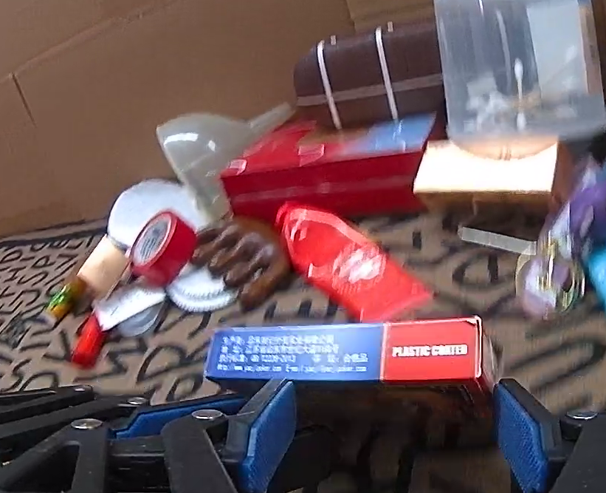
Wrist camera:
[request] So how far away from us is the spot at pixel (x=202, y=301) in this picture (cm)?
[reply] 33 cm.
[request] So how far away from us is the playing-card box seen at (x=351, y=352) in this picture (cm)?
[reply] 14 cm.
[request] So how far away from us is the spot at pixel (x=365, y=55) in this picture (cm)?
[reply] 34 cm.
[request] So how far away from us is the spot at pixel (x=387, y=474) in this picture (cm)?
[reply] 18 cm.
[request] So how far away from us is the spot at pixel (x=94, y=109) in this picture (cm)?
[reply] 48 cm.
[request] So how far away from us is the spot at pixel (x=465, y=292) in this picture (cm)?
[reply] 26 cm.
